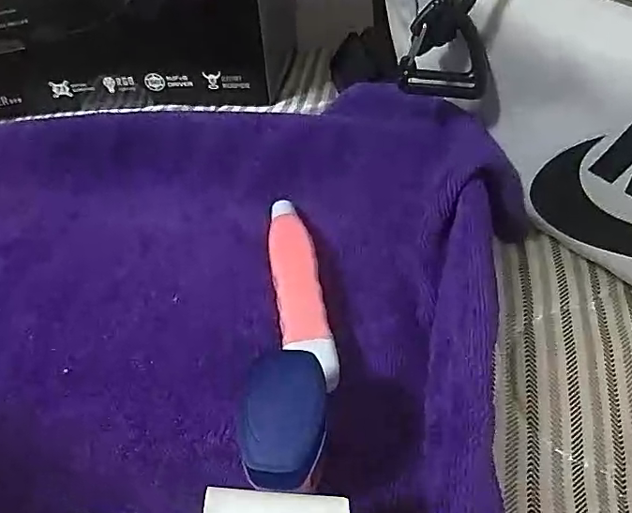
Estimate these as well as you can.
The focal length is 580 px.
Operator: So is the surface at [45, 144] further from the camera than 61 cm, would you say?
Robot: No.
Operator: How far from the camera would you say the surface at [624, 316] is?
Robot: The surface at [624, 316] has a depth from the camera of 20.7 cm.
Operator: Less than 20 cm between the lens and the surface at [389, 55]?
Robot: No.
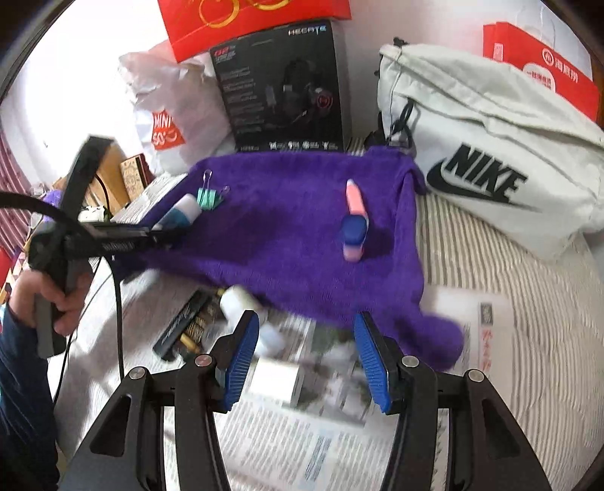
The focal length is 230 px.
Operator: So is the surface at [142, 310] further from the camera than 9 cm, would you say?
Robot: Yes.
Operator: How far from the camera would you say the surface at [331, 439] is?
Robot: The surface at [331, 439] has a depth from the camera of 12.0 cm.
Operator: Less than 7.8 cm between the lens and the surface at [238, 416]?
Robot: No.
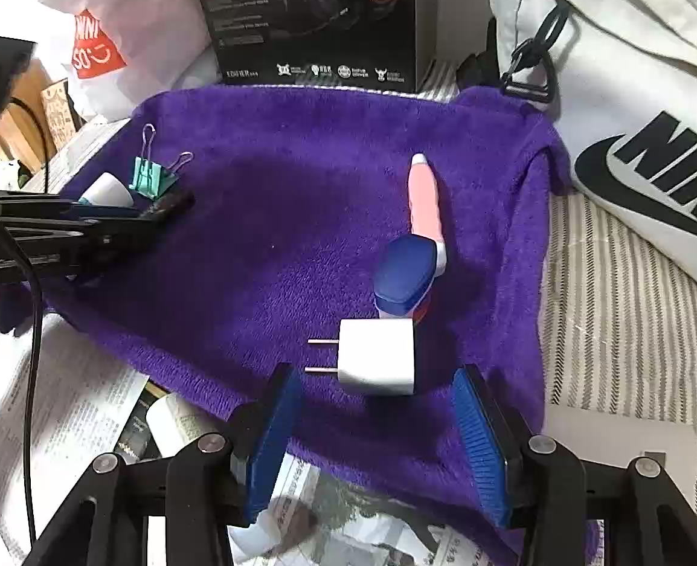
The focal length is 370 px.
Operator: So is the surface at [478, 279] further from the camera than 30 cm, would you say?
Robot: No.
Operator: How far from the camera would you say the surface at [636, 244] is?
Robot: The surface at [636, 244] has a depth from the camera of 18.0 cm.
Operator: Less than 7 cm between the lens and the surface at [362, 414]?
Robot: No.
